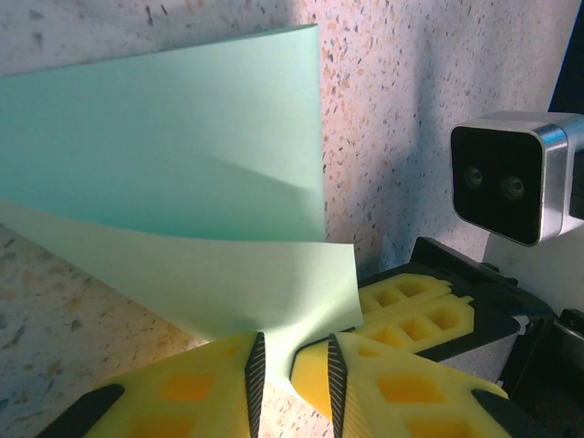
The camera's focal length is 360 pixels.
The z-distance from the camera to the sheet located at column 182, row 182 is 0.075 metres.
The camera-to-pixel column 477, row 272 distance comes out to 0.147 metres.
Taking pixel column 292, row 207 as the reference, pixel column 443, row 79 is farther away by 0.076 metres.
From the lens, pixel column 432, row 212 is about 0.220 metres away.
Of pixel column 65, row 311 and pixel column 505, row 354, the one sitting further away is pixel column 505, row 354.
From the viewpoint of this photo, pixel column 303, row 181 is 0.103 metres away.
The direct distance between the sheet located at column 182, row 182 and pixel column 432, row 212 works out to 0.182 metres.
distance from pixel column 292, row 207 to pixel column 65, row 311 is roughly 0.060 metres
